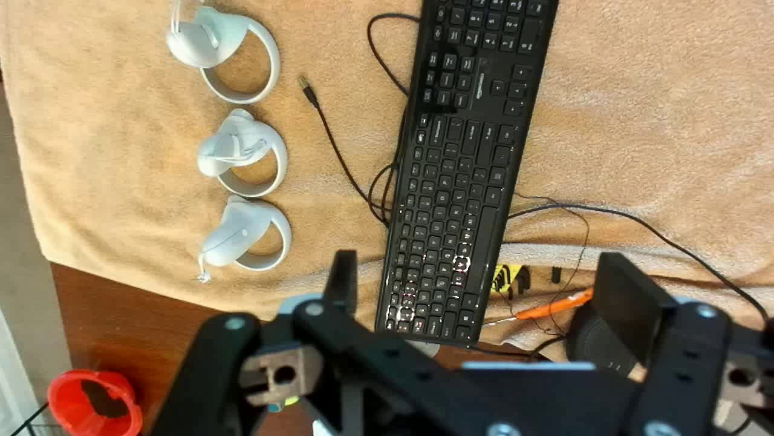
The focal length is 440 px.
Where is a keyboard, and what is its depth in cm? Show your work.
Pixel: (482, 43)
Endpoints: (399, 156), (516, 175)
Size in pixels = √((516 - 399)² + (175 - 156)²) = 119 px
Actual size ≈ 13.7 cm
Depth = focal length × actual size / size in pixels = 440 × 13.7 / 119 = 50.7 cm
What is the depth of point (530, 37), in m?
0.47
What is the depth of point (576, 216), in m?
0.55
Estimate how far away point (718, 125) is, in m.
0.49
